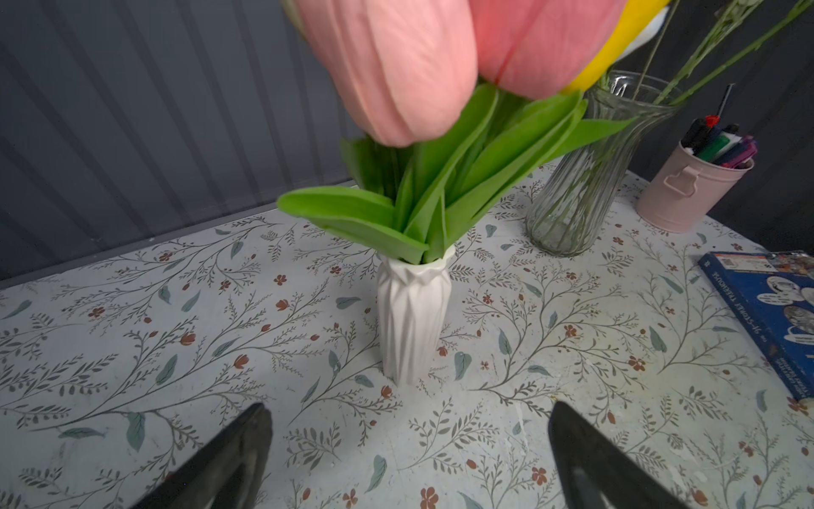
### In a depth map coloured red for near and blue for far, would the white ceramic vase at pixel (413, 287) be redder than the pink tulip at pixel (397, 51)?
A) no
B) yes
A

### Suppose both were swapped for identical balls at the same spots. Which ball would appear larger, the pink tulip at pixel (397, 51) or the white ceramic vase at pixel (413, 287)?
A) the pink tulip
B) the white ceramic vase
A

